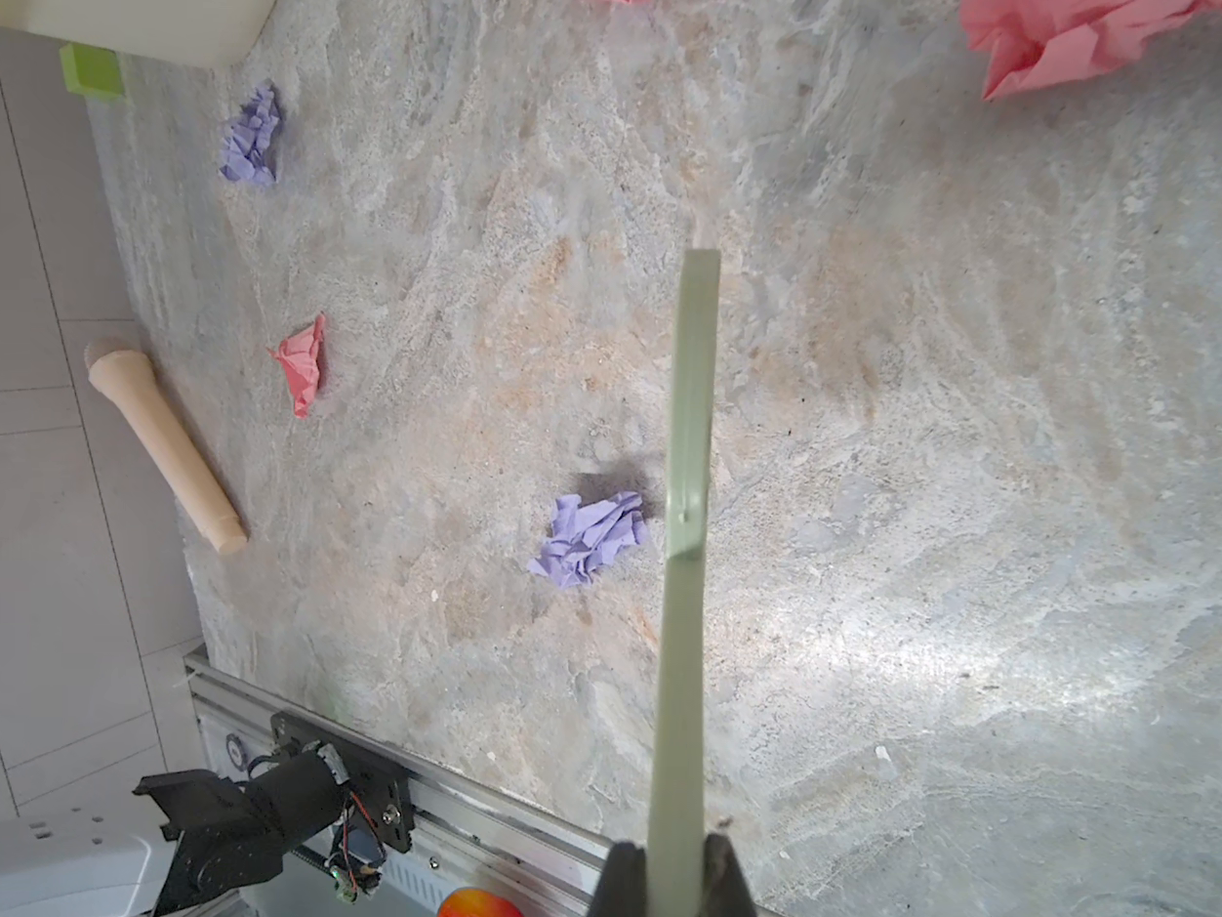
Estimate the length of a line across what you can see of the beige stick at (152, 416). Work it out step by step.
True span ≈ 24.5 cm
Opposite edges: (97, 339), (245, 543)
Apparent span = √((245 − 97)² + (543 − 339)²) = 252 px
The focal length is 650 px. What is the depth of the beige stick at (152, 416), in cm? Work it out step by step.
Distance from the camera = focal length × true span ÷ apparent span = 650 × 24.5 ÷ 252 = 63.2 cm
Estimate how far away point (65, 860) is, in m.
0.405
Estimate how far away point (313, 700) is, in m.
0.594
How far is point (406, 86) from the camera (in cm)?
37.0
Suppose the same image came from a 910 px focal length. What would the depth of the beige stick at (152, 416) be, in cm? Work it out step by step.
Distance from the camera = focal length × true span ÷ apparent span = 910 × 24.5 ÷ 252 = 88.5 cm
